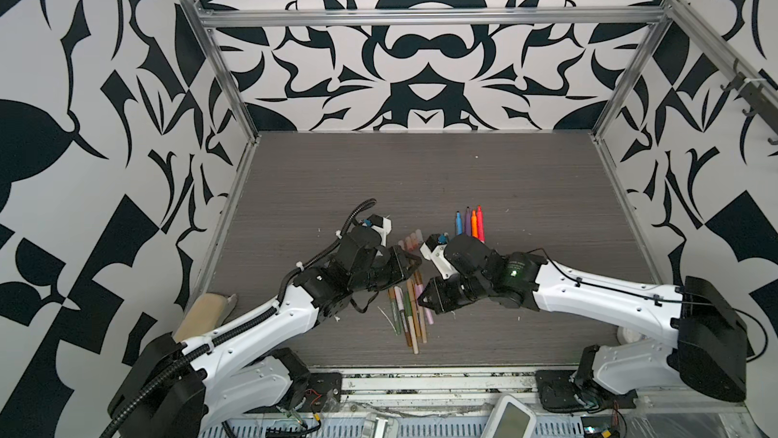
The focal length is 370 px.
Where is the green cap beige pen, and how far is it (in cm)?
(406, 300), 86.4 cm
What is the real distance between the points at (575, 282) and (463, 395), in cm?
40.4
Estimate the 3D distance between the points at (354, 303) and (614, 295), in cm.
42.2
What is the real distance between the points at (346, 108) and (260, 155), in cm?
32.3
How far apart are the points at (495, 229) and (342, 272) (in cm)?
51.8
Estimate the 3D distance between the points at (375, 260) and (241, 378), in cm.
27.7
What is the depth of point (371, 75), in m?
1.117
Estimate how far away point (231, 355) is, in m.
0.457
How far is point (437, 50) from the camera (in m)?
1.051
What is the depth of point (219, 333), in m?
0.468
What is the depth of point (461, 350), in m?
0.810
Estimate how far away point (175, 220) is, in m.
0.881
